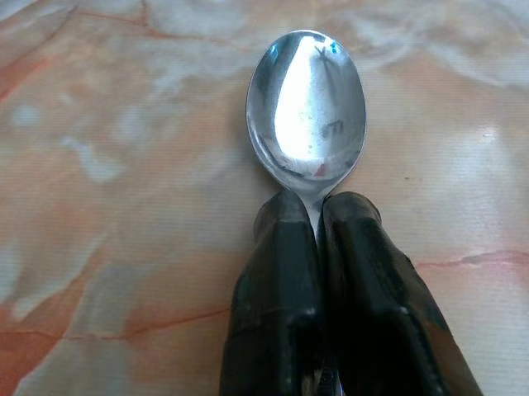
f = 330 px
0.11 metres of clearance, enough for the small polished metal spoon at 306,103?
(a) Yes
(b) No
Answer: (a)
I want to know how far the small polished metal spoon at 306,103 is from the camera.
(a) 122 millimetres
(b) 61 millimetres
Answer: (a)
